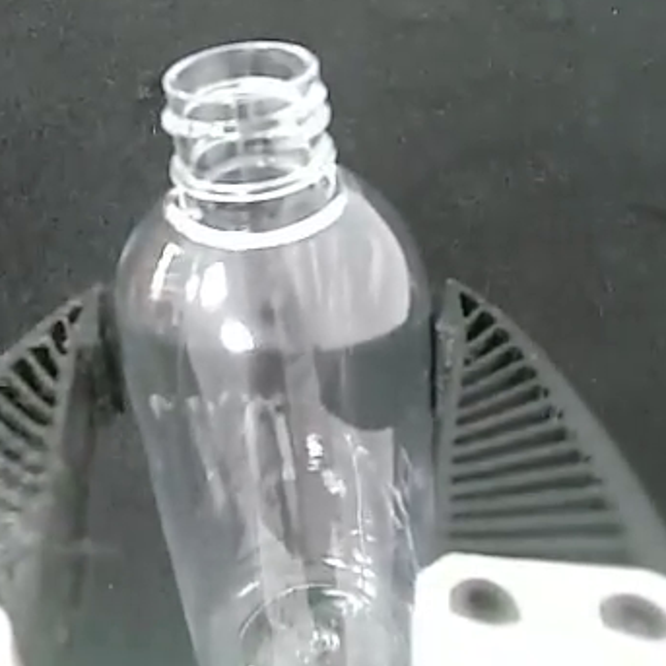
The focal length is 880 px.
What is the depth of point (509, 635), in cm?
7.2
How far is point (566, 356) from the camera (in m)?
0.237
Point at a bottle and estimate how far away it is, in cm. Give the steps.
Position in the image: (274, 323)
Edges: (124, 363), (430, 359)
Apparent size = sqrt((430 - 124)**2 + (363 - 359)**2) = 306 px
Real size ~ 4.2 cm
Depth = focal length * real size / apparent size = 880 * 4.2 / 306 = 12.1 cm
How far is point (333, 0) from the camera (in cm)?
27.5
